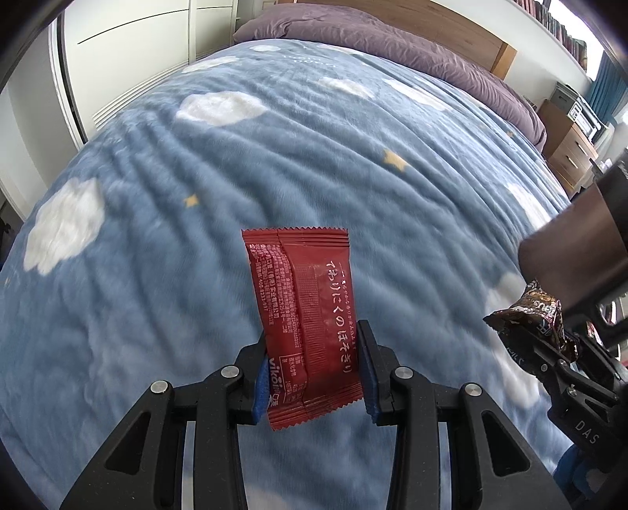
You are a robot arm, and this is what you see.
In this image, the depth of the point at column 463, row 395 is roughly 2.4 in.
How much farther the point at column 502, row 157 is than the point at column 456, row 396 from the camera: 11.9 in.
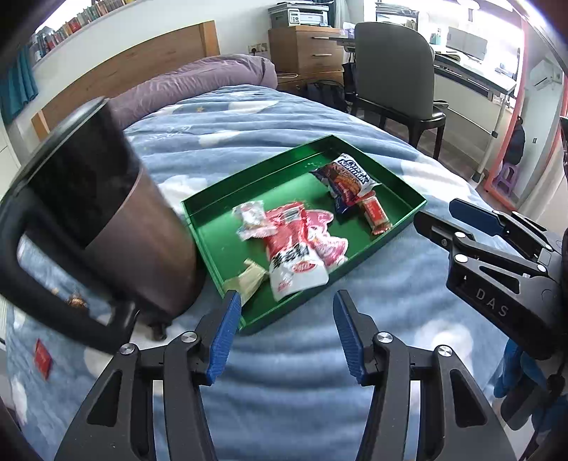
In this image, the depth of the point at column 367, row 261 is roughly 9.8 in.
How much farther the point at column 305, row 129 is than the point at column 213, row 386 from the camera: 11.0 in.
